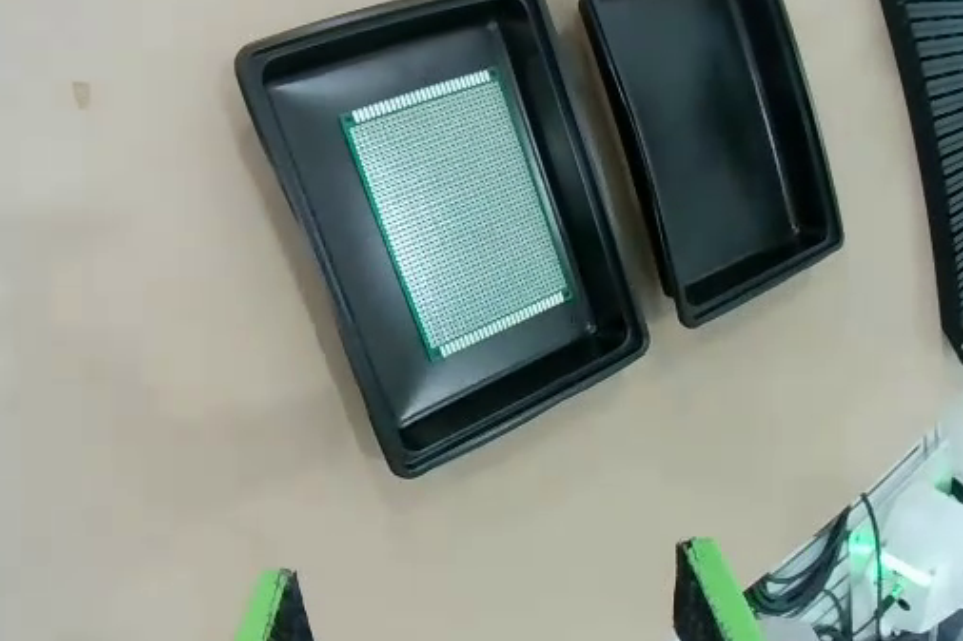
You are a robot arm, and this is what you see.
- Which is closer: the long black ribbed rack at 956,109, the green BCB at 455,212?
1) the green BCB
2) the long black ribbed rack
- 1
- What would the green BCB at 455,212 measure tip to tip?
1) 0.23 m
2) 0.82 m
3) 0.43 m
4) 0.12 m
- 4
